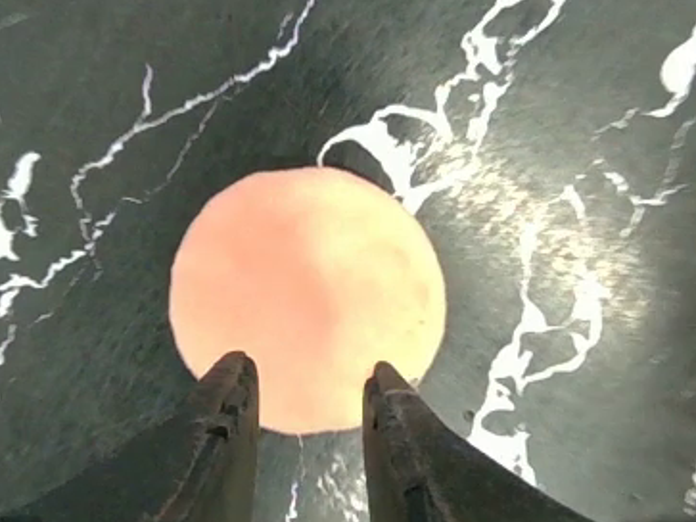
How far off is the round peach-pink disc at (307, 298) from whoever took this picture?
The estimated depth of the round peach-pink disc at (307, 298) from the camera is 0.180 meters.
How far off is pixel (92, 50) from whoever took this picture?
The estimated depth of pixel (92, 50) from the camera is 0.175 meters.
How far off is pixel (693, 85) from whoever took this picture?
The estimated depth of pixel (693, 85) from the camera is 0.178 meters.
